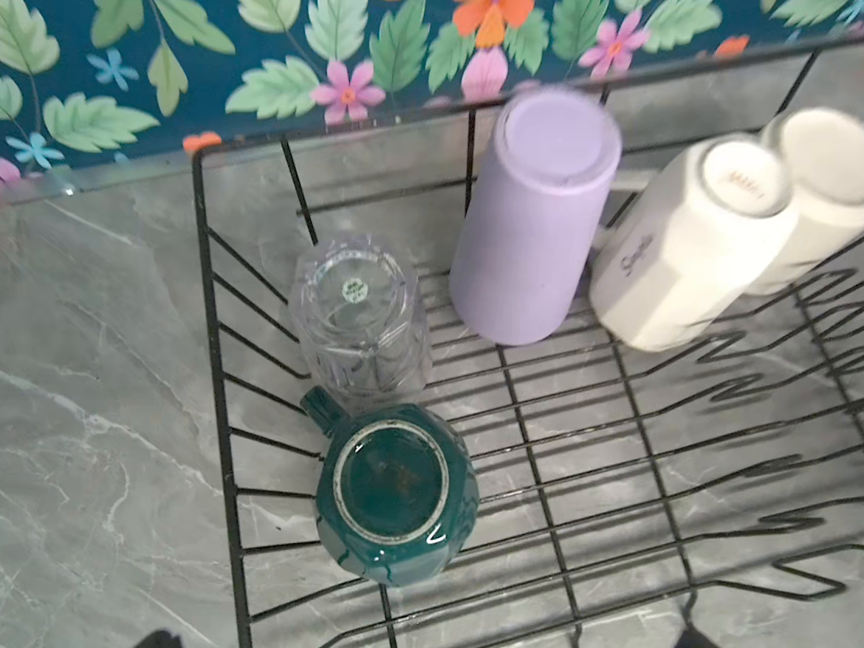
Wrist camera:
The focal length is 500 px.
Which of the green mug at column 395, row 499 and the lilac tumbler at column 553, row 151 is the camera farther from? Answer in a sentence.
When the green mug at column 395, row 499 and the lilac tumbler at column 553, row 151 are compared by camera distance, the farther is the lilac tumbler.
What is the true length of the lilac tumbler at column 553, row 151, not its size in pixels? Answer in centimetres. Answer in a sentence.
The object referred to as the lilac tumbler at column 553, row 151 is roughly 13.8 cm long.
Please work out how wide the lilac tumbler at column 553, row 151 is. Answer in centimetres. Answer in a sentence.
To grasp the lilac tumbler at column 553, row 151, the gripper must open about 6.7 cm.
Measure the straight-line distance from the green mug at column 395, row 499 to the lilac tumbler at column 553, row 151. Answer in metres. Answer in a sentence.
Between the green mug at column 395, row 499 and the lilac tumbler at column 553, row 151, the distance is 0.159 m.
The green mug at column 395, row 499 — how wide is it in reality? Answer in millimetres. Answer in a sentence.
The green mug at column 395, row 499 is roughly 62 mm across.
